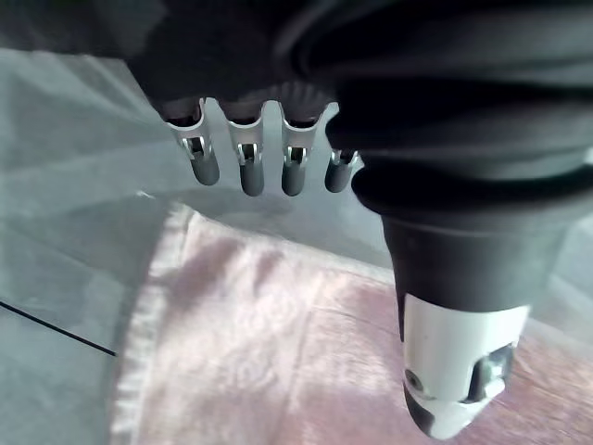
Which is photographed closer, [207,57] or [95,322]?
[207,57]

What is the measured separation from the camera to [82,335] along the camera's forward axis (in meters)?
0.196

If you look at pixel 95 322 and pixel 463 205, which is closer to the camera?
pixel 463 205

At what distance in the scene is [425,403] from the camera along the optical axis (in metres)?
0.087

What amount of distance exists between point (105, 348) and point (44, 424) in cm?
6.6

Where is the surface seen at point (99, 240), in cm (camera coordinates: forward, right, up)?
(19.1, -14.1, -0.6)

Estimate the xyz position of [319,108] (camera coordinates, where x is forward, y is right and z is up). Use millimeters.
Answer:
(85, 4, 38)

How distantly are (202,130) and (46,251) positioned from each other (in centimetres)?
16.2

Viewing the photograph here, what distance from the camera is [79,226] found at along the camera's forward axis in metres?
0.192

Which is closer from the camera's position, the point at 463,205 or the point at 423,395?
the point at 463,205

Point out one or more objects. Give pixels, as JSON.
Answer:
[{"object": "towel", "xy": [277, 362]}]

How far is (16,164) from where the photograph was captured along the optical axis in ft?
0.659

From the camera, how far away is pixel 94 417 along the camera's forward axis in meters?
0.185

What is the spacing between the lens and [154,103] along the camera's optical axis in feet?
0.290

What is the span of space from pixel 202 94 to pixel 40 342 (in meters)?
0.222

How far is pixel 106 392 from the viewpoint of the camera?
0.607 feet

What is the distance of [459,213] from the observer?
0.051 metres

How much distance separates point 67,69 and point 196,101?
19.1cm
